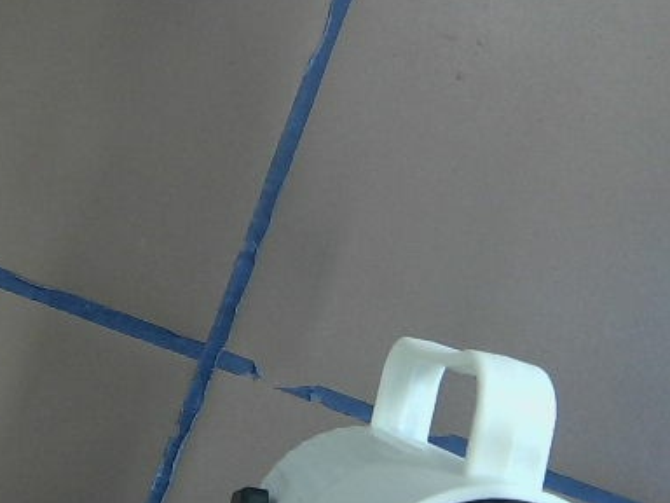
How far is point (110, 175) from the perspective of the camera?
0.407 metres

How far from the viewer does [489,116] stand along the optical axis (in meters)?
0.449

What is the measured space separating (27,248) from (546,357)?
284 mm

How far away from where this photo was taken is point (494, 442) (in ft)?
0.683

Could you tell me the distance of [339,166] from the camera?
0.432 meters

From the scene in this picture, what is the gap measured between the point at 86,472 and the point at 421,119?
25.5cm

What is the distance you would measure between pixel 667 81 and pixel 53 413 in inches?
14.86

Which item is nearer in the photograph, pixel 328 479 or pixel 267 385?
pixel 328 479

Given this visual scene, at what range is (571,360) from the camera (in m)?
0.462

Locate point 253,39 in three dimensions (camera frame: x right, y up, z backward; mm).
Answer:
(-42, 110, -421)

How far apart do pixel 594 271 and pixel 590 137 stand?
74mm

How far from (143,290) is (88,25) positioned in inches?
5.43

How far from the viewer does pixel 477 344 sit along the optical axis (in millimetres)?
451

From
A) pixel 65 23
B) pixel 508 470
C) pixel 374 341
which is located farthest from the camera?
pixel 374 341

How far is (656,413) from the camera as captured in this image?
474 mm

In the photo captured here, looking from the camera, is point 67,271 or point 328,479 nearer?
point 328,479

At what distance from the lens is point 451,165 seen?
1.460 feet

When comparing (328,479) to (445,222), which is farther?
(445,222)

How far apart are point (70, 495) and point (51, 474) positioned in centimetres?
1.5

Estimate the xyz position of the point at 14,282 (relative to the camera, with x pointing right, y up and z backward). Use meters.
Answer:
(-0.162, -0.015, -0.398)

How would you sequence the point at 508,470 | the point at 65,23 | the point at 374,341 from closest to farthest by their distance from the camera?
1. the point at 508,470
2. the point at 65,23
3. the point at 374,341

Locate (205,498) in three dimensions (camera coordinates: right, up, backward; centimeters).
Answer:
(-6.8, -13.0, -42.1)

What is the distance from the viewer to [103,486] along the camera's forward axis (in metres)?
0.410
